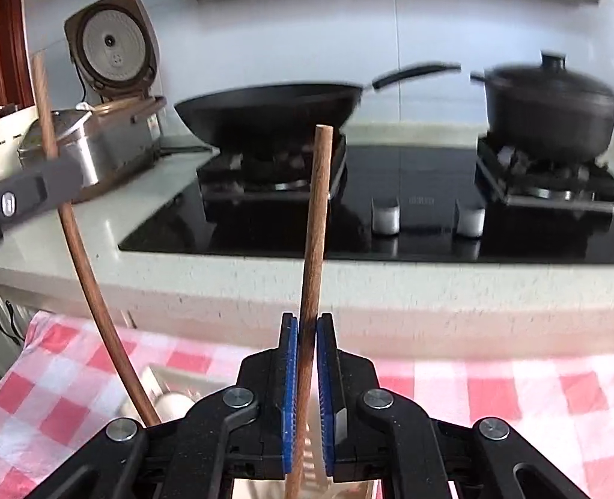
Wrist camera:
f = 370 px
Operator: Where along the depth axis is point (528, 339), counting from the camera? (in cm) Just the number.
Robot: 33.2
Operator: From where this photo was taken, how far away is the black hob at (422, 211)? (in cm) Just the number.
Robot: 48.1
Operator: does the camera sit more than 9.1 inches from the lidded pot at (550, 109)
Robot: Yes.
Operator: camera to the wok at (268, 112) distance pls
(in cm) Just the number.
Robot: 45.4
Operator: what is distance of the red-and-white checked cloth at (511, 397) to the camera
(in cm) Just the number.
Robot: 32.0
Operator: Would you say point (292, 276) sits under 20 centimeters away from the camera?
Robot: No.
